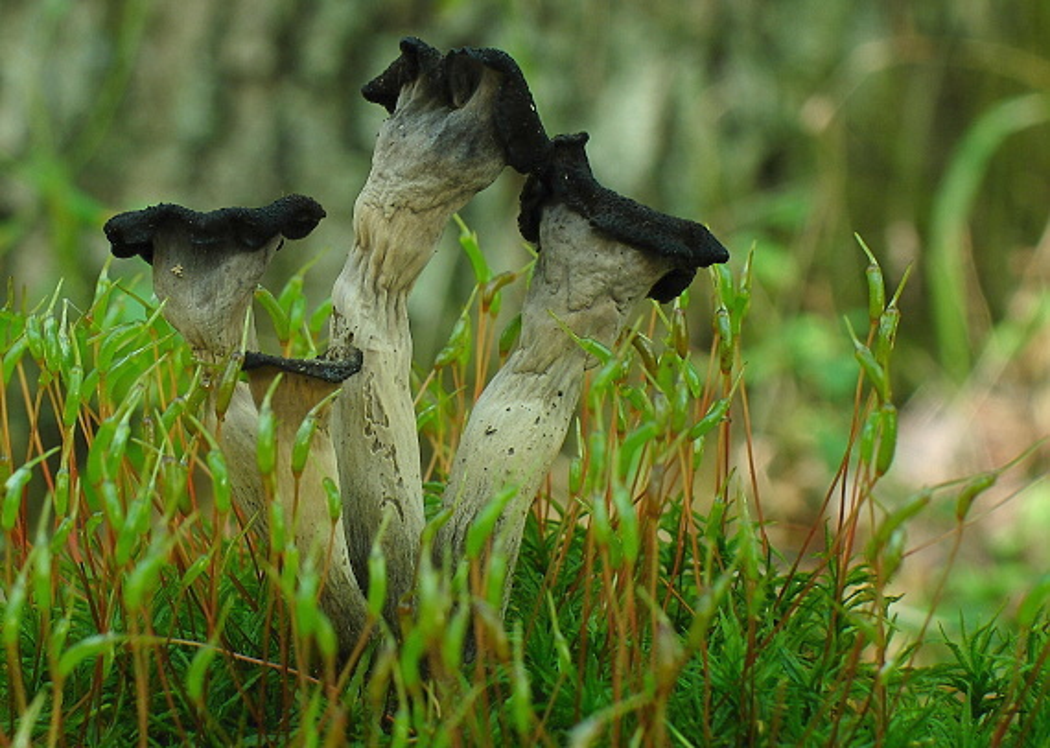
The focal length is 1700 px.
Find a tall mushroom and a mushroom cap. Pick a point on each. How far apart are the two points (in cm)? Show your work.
Tall mushroom: at (396, 249), depth: about 18.4 cm
Mushroom cap: at (212, 225), depth: about 17.3 cm
Difference in the image plane: about 1.8 cm
Depth difference = 18.4 - 17.3 = 1.1 cm
Total distance = sqrt(difference in the image plane^2 + depth difference^2) = sqrt(1.8^2 + 1.1^2) = 2.1 cm
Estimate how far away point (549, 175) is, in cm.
17.8
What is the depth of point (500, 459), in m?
0.182
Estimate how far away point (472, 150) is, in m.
0.178
